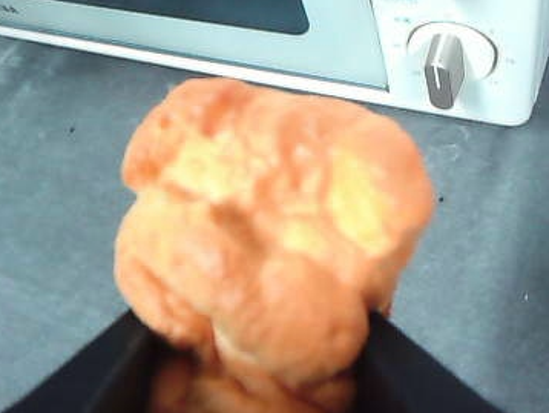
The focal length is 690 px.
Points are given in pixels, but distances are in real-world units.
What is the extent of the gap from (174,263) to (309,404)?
0.026 meters

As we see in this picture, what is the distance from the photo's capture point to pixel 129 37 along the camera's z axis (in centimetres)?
40.0

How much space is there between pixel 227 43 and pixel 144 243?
0.279 meters

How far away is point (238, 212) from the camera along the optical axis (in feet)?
0.323

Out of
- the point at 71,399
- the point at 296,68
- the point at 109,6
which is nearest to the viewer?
the point at 71,399

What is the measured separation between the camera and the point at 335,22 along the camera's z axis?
0.988 ft

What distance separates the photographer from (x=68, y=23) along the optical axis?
1.353ft

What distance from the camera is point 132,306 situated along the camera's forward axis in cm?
10.4

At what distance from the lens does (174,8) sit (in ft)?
1.308

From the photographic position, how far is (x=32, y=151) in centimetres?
42.3

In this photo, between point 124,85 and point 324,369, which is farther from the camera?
point 124,85

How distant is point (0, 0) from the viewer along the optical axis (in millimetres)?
419

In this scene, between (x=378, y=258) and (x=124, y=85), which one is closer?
(x=378, y=258)

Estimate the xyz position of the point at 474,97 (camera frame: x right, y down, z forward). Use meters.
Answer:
(0.090, -0.049, 0.313)

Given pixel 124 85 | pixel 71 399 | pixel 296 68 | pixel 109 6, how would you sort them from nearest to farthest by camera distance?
pixel 71 399 → pixel 296 68 → pixel 109 6 → pixel 124 85

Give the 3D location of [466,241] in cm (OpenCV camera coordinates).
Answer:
(9.1, 1.6, 33.3)

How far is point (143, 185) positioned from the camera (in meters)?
0.107

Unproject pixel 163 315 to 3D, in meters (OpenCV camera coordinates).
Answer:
(-0.016, 0.015, 0.099)

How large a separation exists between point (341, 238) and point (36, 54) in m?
0.416

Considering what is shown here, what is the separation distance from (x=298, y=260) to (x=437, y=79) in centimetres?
20.3

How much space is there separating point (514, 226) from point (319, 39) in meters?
0.126

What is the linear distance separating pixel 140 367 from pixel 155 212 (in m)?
0.024

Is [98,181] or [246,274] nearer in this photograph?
[246,274]
